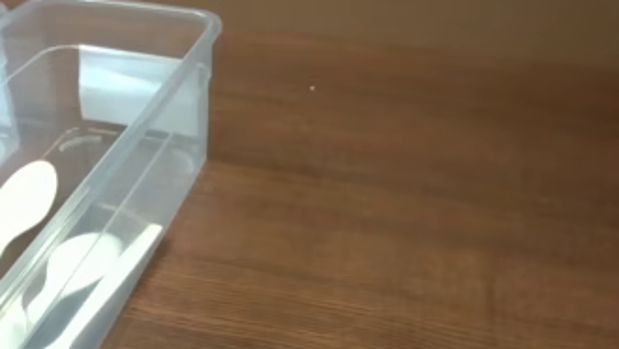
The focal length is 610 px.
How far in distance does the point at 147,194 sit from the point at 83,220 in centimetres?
6.7

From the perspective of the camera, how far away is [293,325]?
12.12 inches

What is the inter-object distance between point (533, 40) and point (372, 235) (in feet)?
1.043

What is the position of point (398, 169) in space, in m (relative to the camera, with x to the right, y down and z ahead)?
(0.060, -0.002, 0.432)

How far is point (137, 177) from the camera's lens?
0.306 meters

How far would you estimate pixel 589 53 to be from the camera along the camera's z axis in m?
0.594

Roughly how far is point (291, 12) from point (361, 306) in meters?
0.360

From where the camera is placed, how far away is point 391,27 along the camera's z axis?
0.599m

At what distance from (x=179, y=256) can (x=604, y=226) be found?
26.7cm

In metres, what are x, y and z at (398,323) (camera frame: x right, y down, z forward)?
(0.046, 0.078, 0.316)

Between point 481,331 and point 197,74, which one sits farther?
point 197,74

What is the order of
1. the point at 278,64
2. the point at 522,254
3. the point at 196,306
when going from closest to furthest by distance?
the point at 196,306 < the point at 522,254 < the point at 278,64

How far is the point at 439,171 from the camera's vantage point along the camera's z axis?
43.4cm

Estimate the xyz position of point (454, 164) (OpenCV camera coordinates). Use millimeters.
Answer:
(101, -6, 445)

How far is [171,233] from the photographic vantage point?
1.168 feet

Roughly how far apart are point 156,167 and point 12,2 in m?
0.411

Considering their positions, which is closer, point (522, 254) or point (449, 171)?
point (522, 254)

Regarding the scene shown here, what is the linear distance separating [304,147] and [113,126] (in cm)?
13.9

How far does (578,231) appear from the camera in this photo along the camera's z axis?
395mm

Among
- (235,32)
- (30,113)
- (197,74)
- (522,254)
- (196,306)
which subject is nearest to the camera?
(196,306)

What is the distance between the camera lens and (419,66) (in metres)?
0.570

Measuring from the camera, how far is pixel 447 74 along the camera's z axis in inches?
22.05

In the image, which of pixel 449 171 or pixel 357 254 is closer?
pixel 357 254
